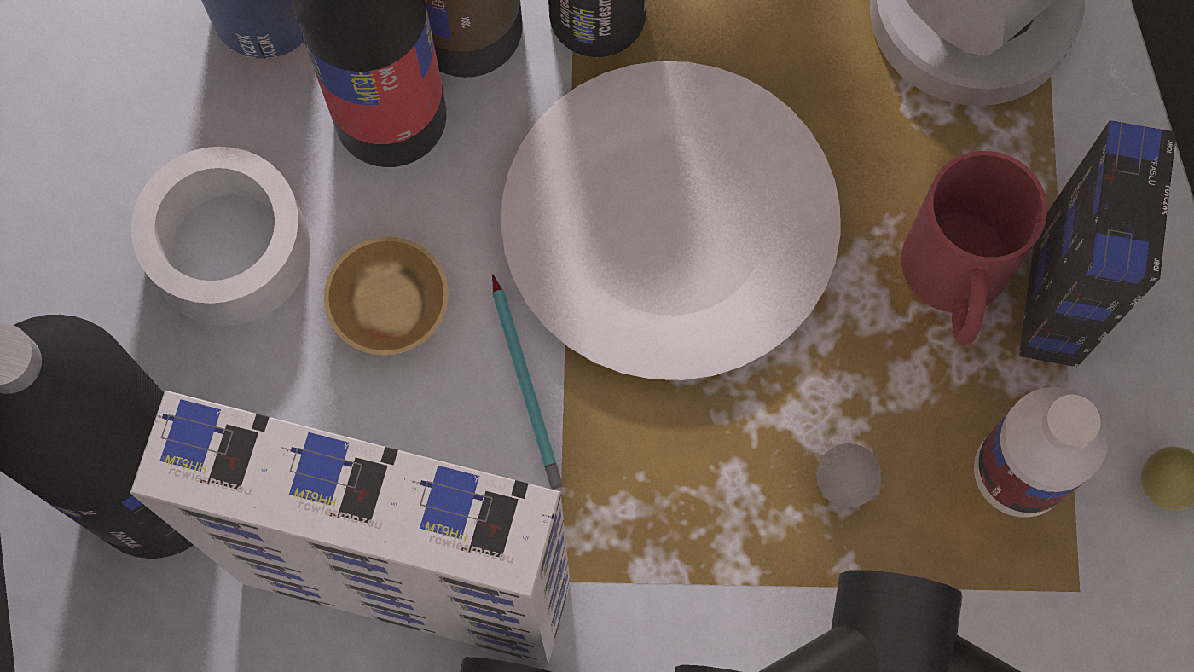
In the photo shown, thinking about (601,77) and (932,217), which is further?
(601,77)

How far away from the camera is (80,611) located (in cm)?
112.0

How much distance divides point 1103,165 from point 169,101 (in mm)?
612

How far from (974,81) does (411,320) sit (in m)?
0.400

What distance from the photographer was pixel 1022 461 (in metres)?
1.048

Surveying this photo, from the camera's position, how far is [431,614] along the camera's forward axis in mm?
1013

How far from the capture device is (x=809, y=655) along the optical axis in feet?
2.836

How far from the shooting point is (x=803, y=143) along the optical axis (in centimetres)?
119.1

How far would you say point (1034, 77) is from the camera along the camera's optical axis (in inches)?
46.77

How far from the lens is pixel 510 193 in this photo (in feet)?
3.872

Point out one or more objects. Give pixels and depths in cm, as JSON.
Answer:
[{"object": "bottle", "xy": [81, 428], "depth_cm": 89.3}, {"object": "plate", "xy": [670, 220], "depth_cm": 118.9}]

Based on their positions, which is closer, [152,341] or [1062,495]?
[1062,495]

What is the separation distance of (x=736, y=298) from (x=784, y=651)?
228 mm

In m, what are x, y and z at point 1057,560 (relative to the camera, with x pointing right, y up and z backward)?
(0.288, -0.141, -1.128)

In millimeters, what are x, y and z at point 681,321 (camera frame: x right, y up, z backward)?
(54, 10, -1167)

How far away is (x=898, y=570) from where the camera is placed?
3.695 feet

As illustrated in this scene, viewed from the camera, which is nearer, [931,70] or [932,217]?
[932,217]

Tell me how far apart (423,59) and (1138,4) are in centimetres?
99.6
